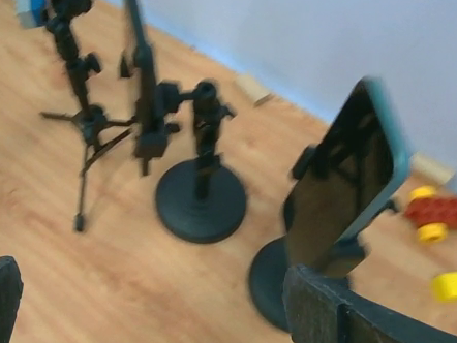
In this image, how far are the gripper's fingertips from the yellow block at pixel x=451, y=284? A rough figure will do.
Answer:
17 inches
